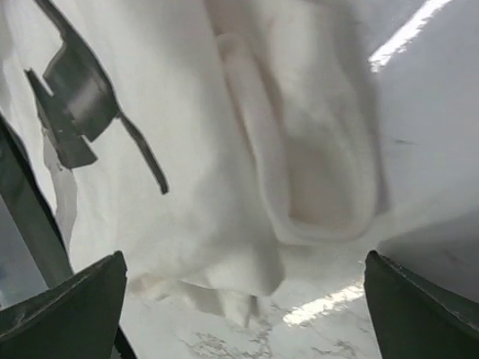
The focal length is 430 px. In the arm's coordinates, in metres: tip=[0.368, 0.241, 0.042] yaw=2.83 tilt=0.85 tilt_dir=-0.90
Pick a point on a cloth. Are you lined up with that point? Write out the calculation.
Cloth: pixel (222, 67)
Going straight down, the gripper lands at: (286, 241)
Offset right in the picture ~ -0.023 m
Offset up in the picture ~ 0.063 m
Picture right, in the arm's axes = (cos(yaw), sin(yaw)) = (cos(2.83), sin(2.83)) = (-0.952, 0.307)
Picture up, in the arm's axes = (-sin(yaw), cos(yaw)) = (-0.307, -0.952)
Move = offset right * picture right + offset up * picture up = -0.023 * (-0.952, 0.307) + 0.063 * (-0.307, -0.952) = (0.003, -0.067) m
Goal = tip + move = (0.368, 0.241) + (0.003, -0.067) = (0.371, 0.174) m
Distance to move = sqrt(0.003**2 + (-0.067)**2) = 0.067 m
Lined up (within 0.02 m)? 0.067 >= 0.02, so no
